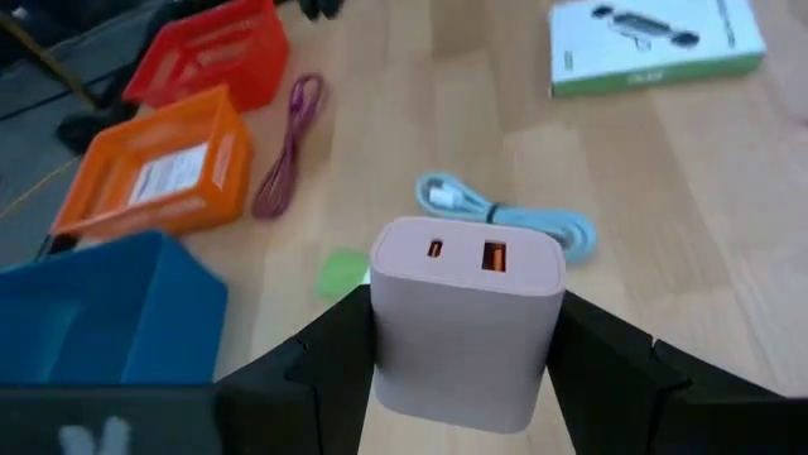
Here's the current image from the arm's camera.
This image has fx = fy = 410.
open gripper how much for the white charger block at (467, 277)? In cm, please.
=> Approx. 3.8 cm
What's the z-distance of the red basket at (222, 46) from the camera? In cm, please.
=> Approx. 46.2 cm
